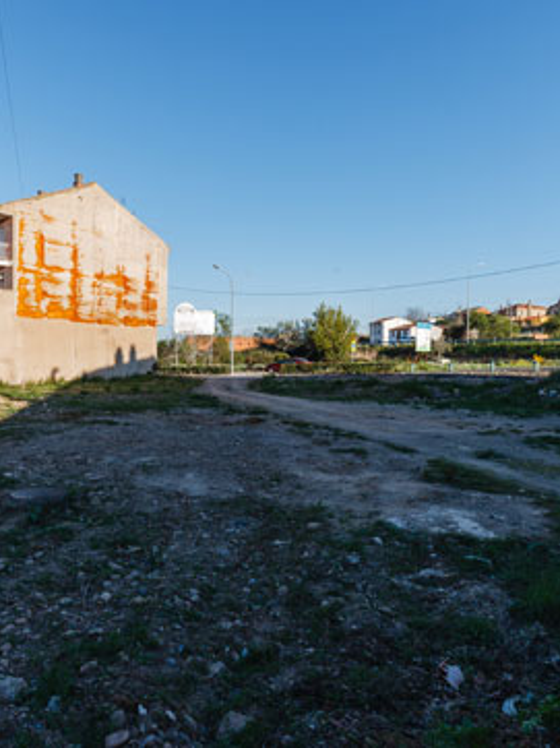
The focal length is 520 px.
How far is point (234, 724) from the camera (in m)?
2.803
